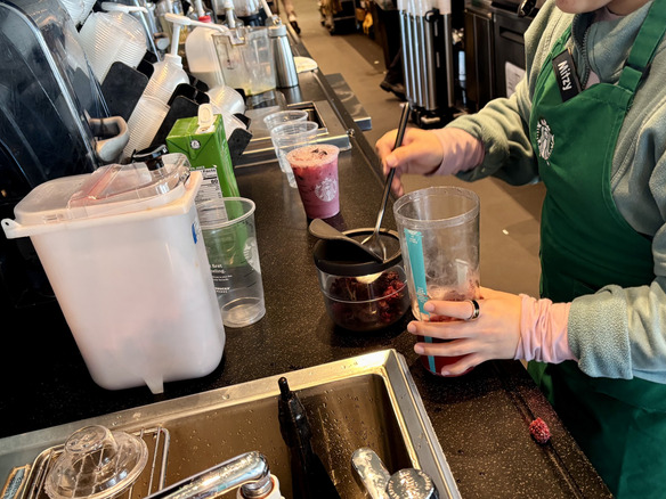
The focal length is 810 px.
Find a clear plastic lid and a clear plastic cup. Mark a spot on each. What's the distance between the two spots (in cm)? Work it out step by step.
Clear plastic lid: pixel (128, 185), depth ≈ 78.4 cm
Clear plastic cup: pixel (438, 251), depth ≈ 80.6 cm
Gap in the image plane ≈ 30.8 cm
Depth gap = 80.6 − 78.4 = 2.2 cm
Distance = √(gap in the image plane² + depth gap²) = √(30.8² + 2.2²) = 30.9 cm
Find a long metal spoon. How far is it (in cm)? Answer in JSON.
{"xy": [375, 236], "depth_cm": 96.0}
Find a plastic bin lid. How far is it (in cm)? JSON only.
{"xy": [106, 193], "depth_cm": 76.8}
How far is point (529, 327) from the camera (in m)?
0.754
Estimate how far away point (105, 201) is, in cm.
75.5
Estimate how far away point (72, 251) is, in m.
0.762
